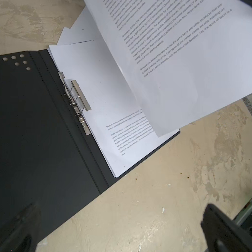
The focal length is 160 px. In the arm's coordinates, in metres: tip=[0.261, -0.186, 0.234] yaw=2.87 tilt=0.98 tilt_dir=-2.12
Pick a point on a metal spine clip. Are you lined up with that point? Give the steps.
Metal spine clip: at (78, 98)
Where the gripper would land if lowered straight down: (76, 210)
Offset right in the image ≈ -0.024 m
Offset up in the image ≈ 0.195 m
Image right, in the arm's axes = (cos(yaw), sin(yaw)) = (cos(2.87), sin(2.87)) = (-0.963, 0.268)
Image up, in the arm's axes = (-sin(yaw), cos(yaw)) = (-0.268, -0.963)
Move = offset right · image right + offset up · image up = -0.024 · (-0.963, 0.268) + 0.195 · (-0.268, -0.963) = (-0.029, -0.194) m
Goal = tip + move = (0.261, -0.186) + (-0.029, -0.194) = (0.232, -0.380) m
Distance to move = √((-0.029)² + (-0.194)²) = 0.196 m
Lined up (within 0.02 m)? 0.196 ≥ 0.02, so no
